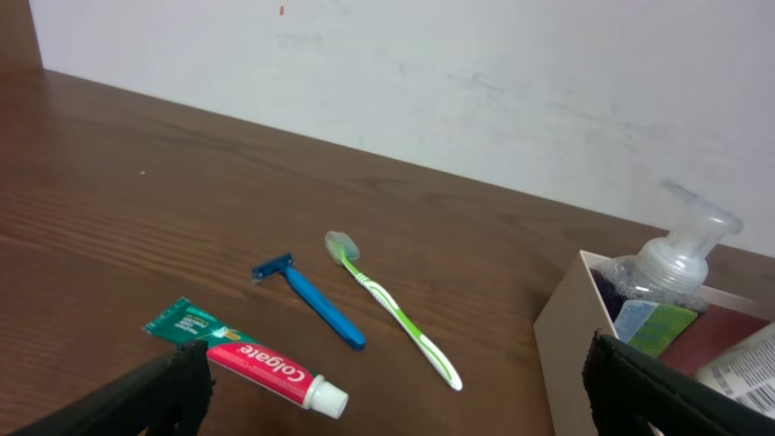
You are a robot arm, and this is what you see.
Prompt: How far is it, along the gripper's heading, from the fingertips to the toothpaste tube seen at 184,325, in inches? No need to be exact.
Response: 6

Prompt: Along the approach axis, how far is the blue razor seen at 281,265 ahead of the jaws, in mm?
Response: 221

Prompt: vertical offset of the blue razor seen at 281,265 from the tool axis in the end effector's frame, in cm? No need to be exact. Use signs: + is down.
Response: 12

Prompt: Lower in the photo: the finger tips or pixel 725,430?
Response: pixel 725,430

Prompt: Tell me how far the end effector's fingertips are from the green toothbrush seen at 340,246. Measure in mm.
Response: 292

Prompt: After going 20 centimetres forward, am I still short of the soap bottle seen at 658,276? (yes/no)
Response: no

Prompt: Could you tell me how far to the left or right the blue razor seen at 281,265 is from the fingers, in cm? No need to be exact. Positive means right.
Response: -10

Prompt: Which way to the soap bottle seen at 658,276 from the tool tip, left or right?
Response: right

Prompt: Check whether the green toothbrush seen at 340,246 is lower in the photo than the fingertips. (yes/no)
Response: no

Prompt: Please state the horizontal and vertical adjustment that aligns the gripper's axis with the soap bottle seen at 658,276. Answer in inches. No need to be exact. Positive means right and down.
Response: [7, 3]

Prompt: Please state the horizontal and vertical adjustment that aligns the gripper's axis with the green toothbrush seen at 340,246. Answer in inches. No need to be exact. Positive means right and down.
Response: [-2, 5]

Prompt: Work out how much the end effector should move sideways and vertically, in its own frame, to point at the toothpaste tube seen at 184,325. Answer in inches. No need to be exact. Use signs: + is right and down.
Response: [-6, 5]

